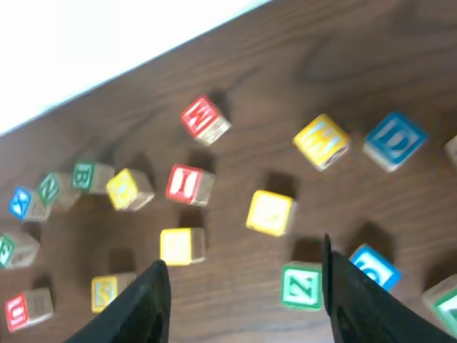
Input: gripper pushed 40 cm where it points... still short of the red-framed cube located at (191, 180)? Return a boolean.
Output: false
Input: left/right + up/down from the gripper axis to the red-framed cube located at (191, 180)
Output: left 4.3 cm, down 5.2 cm
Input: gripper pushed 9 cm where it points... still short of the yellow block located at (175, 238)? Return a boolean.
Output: true
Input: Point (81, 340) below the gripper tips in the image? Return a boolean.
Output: true
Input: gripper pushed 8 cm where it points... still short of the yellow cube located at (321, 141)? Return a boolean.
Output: true
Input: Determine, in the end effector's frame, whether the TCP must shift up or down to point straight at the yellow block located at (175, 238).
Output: down
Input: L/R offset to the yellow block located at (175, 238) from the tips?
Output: left 5.7 cm
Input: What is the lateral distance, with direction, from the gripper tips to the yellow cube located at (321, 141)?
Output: right 6.3 cm
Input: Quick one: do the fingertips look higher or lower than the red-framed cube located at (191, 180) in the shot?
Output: lower
